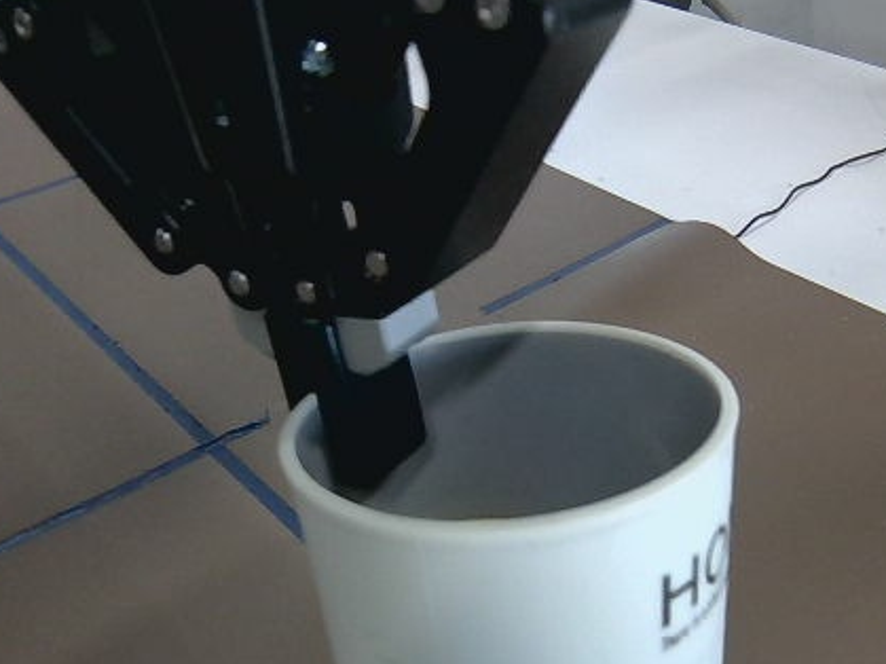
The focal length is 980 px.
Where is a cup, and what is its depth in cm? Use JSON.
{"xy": [521, 593], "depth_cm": 18.4}
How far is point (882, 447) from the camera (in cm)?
55.7
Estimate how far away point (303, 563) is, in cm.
49.6
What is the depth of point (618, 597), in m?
0.189
